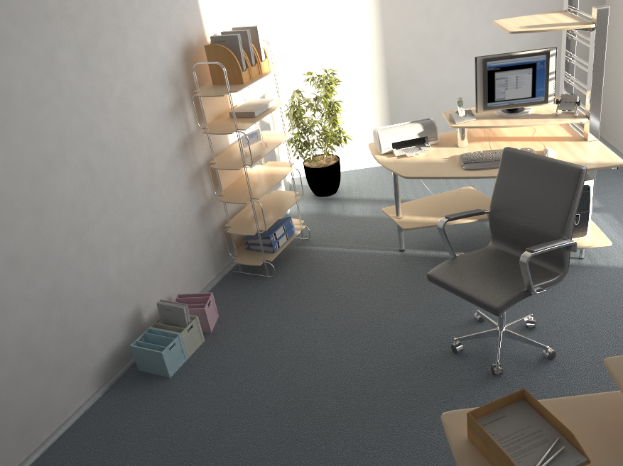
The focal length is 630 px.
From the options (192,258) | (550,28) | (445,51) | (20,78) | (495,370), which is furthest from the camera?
(445,51)

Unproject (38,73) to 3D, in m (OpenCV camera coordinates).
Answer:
(-1.36, -0.79, 3.16)

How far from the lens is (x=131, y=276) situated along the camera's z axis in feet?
12.7

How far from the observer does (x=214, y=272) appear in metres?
4.66

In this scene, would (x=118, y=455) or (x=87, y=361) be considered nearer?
(x=118, y=455)

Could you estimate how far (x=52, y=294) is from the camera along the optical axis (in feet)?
11.0

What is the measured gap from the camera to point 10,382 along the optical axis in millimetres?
3166

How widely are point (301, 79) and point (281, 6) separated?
0.66m

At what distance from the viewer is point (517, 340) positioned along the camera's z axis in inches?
137

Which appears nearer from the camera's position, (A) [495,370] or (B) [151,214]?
(A) [495,370]

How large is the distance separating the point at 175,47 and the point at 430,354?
248 cm

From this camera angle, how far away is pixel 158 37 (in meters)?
3.90

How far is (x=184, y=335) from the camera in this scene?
12.6ft

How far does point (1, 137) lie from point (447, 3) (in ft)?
13.0

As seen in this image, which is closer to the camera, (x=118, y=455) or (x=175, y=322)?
(x=118, y=455)

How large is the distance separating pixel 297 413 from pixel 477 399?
3.10 ft

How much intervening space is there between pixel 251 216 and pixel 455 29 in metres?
2.58

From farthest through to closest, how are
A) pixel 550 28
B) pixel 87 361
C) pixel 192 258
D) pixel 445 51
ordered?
pixel 445 51 → pixel 192 258 → pixel 550 28 → pixel 87 361

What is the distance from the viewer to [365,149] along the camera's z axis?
20.0 feet

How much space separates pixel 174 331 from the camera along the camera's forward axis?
12.8 ft

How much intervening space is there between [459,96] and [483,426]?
4.37 metres

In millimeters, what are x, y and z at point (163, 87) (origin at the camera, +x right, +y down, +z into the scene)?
(-931, -912, 3980)

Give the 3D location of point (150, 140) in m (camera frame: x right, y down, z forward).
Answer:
(-0.99, -0.58, 3.92)
